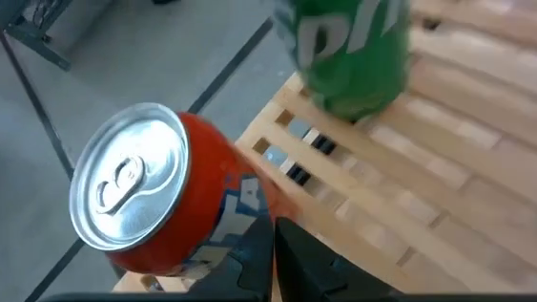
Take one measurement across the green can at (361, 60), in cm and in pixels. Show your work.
Actual size ≈ 6.1 cm
Edges: (294, 60), (405, 60)
Size in pixels = 405 − 294 = 111 px
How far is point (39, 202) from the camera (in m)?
2.013
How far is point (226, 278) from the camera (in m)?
0.063
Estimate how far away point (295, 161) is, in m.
0.219
